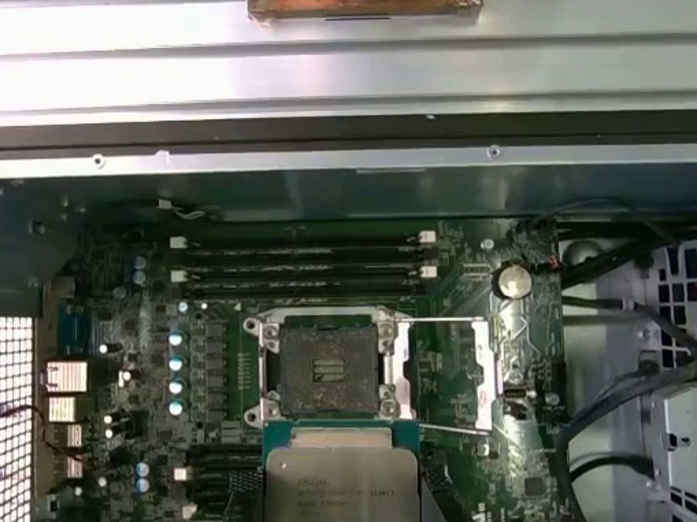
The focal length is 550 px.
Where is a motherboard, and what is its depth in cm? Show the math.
Position in the image: (232, 328)
Endpoints: (105, 381), (564, 385)
Span in the image = sqrt((564 - 105)**2 + (385 - 381)**2) = 459 px
Actual span ~ 27.8 cm
Distance from the camera = focal length * actual span / span in the image = 550 * 27.8 / 459 = 33.3 cm
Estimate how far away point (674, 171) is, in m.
0.21
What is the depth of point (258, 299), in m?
0.33
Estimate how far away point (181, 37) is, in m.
0.37
